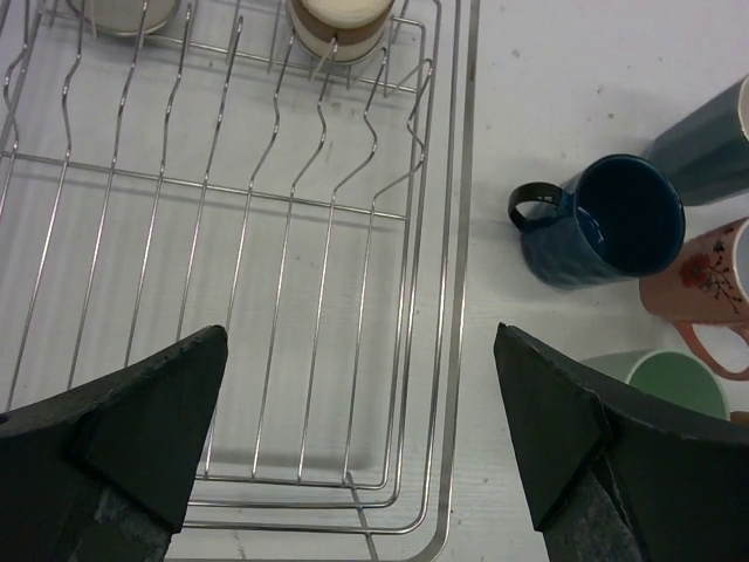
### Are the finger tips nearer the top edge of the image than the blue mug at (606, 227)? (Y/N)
N.

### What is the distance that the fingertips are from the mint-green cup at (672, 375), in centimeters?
26.0

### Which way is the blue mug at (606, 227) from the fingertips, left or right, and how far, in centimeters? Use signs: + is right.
20.0

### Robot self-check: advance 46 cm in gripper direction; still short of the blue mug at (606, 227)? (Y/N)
N.

